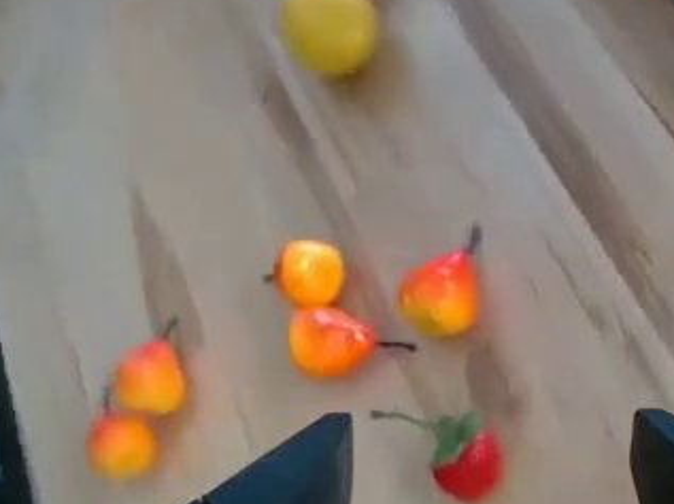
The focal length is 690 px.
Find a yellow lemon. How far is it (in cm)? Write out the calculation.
Position in the image: (328, 5)
Edges: (283, 23), (377, 23)
Span in the image = 377 − 283 = 94 px
True span ≈ 4.2 cm
Distance = focal length × true span / span in the image = 690 × 4.2 / 94 = 30.8 cm
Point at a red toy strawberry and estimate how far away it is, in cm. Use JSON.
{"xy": [464, 464], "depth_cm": 25.4}
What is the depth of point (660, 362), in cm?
25.0
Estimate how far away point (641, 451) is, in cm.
10.3
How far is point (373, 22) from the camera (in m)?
0.31
